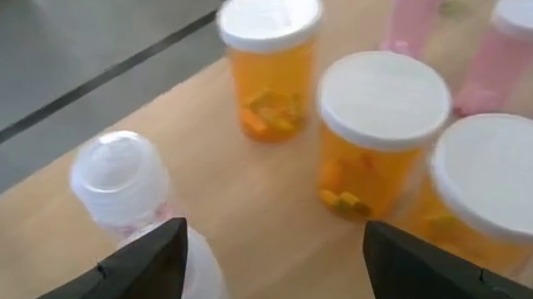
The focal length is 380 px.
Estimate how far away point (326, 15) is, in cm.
27.1
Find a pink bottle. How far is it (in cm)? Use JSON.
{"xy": [528, 16], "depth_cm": 16.2}
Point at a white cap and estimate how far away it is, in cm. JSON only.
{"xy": [385, 99], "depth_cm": 13.2}
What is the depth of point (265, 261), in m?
0.17
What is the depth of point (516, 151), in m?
0.12
